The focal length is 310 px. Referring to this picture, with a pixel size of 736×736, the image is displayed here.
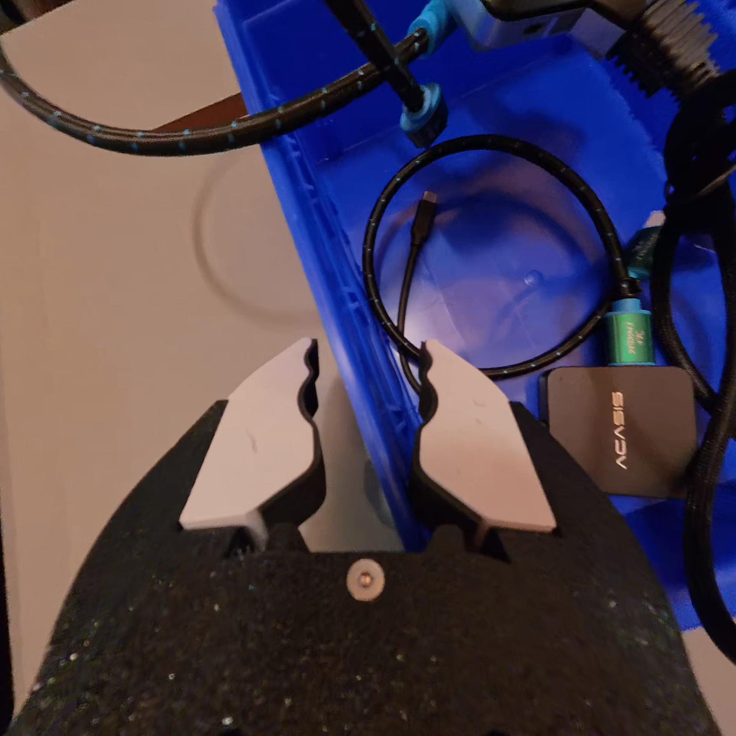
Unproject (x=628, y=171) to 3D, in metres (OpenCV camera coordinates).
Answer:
(0.151, -0.114, 0.179)

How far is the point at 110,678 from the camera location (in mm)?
40

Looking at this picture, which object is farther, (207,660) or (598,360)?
(598,360)

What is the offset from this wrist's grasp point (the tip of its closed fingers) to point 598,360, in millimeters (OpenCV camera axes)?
(125, 6, 23)

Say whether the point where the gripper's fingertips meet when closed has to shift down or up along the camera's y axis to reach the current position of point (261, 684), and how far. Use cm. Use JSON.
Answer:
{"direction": "down", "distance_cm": 5.1}

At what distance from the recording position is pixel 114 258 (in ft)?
0.735

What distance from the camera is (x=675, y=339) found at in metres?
0.153

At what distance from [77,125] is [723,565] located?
0.260 meters

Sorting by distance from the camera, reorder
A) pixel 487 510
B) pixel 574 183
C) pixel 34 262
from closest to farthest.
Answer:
pixel 487 510
pixel 574 183
pixel 34 262

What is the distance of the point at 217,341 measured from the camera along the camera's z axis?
0.203 meters

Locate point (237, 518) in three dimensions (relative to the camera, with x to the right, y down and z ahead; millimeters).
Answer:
(-26, 30, 62)

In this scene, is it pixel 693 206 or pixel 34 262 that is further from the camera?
pixel 34 262

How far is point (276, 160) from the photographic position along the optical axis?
0.314 ft

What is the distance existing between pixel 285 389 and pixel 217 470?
0.103ft

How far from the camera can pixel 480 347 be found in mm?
176

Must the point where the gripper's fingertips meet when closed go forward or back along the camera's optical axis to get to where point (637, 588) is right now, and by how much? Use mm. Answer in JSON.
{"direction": "back", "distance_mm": 92}

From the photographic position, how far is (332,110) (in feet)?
0.314

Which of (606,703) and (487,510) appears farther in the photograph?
(487,510)

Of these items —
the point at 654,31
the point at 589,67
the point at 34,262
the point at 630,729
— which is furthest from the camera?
the point at 34,262

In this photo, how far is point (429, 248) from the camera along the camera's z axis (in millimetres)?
189

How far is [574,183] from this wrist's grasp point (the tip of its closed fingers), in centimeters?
13.9

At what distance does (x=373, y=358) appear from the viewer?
0.369ft

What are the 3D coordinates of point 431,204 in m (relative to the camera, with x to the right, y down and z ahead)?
(0.037, -0.097, 0.184)

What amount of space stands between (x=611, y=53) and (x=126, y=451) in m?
0.304

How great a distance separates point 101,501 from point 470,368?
0.795ft

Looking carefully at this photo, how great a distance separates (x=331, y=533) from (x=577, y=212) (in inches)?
9.18

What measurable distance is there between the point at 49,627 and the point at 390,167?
1.180ft
